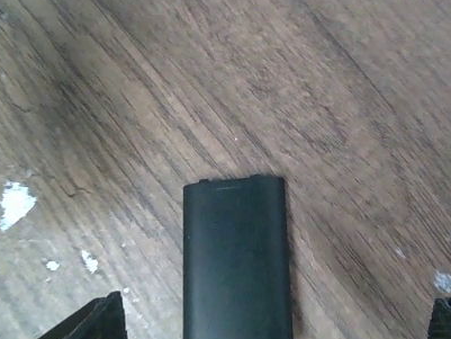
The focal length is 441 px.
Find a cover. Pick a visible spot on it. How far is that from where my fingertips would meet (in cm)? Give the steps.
Where the fingertips would meet: at (294, 325), depth ≈ 9.5 cm
Cover: at (236, 266), depth ≈ 15.5 cm
Ahead = object depth − fingertip depth = 15.5 − 9.5 = 6.0 cm
Right of the fingertips ≈ -1.9 cm
Down from the fingertips ≈ 0.1 cm
Total distance = √(ahead² + right² + down²) = √(6.0² + (-1.9)² + 0.1²) = 6.3 cm
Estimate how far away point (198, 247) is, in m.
0.159
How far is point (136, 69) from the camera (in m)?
0.184
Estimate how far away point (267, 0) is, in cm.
18.0
